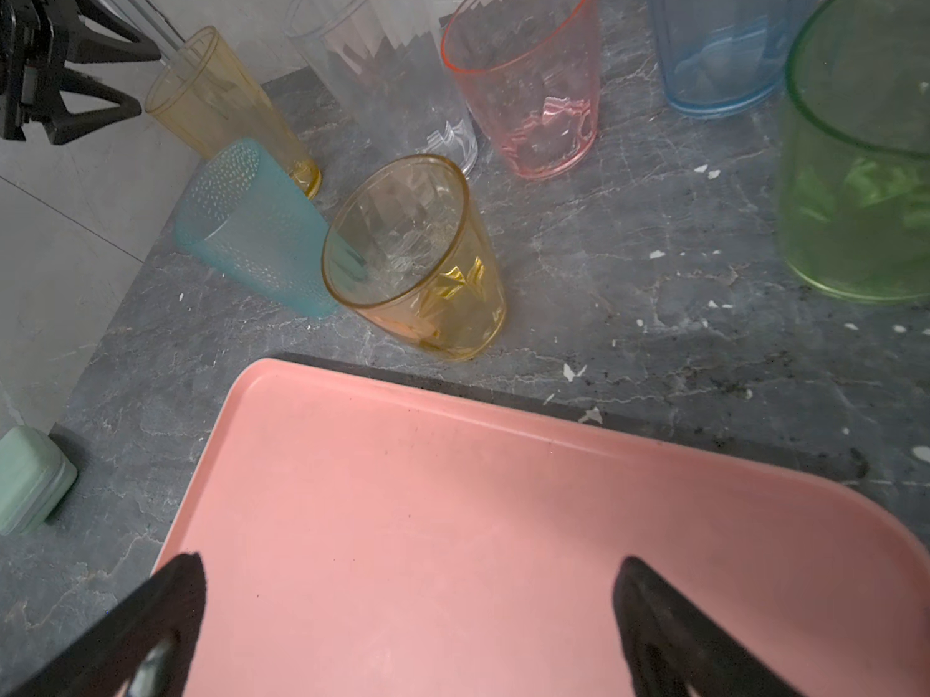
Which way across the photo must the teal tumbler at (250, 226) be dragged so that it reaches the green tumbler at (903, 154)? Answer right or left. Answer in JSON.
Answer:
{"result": "right"}
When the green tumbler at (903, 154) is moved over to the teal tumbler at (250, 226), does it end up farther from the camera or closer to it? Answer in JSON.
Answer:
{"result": "farther"}
